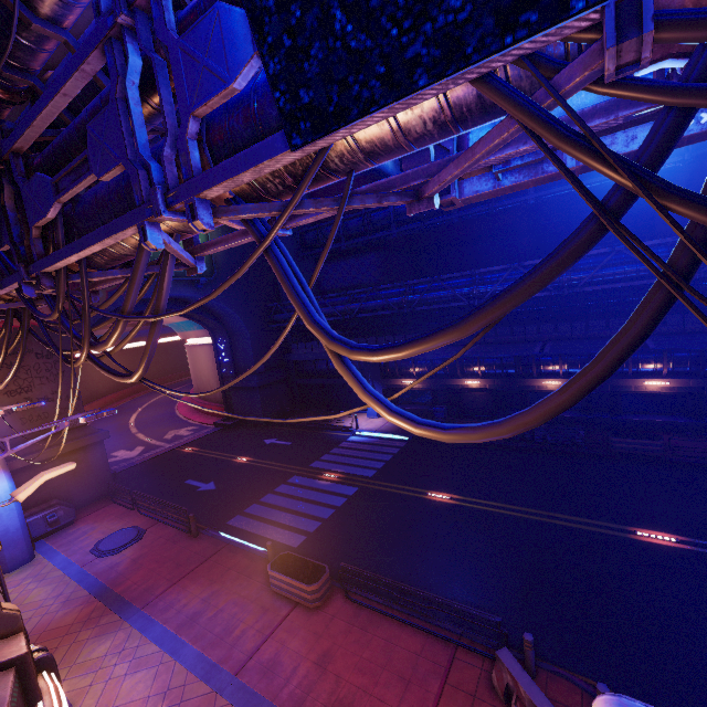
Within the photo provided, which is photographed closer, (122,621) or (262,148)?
(262,148)

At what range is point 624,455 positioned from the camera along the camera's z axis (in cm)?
1809

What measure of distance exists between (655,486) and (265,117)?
20.2 meters

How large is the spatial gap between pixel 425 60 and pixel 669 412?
25859 mm

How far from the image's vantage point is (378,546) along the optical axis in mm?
14102

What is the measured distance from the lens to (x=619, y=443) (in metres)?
18.3

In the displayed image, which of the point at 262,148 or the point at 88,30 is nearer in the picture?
the point at 262,148

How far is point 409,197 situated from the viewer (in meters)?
4.50

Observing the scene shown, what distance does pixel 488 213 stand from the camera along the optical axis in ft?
86.5

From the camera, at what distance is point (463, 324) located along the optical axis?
3332 millimetres

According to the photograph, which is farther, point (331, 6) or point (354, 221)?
point (354, 221)

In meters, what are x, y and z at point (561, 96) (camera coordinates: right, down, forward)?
(1.29, -1.60, 2.20)

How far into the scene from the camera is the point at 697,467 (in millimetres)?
16516

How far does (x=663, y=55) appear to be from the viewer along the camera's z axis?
259 centimetres

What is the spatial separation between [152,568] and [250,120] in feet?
55.2

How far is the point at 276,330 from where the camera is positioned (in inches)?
1356

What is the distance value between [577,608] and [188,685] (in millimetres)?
11049

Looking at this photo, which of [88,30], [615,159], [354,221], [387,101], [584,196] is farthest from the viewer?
[354,221]

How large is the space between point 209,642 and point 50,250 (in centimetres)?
1143

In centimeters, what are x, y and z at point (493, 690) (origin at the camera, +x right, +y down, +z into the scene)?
(329, 794, 831)

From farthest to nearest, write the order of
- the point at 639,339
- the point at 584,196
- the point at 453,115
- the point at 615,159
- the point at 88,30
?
1. the point at 88,30
2. the point at 453,115
3. the point at 639,339
4. the point at 584,196
5. the point at 615,159

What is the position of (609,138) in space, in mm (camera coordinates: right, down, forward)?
(2877, -2417, 3977)

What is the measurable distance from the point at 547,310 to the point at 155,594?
1026 inches
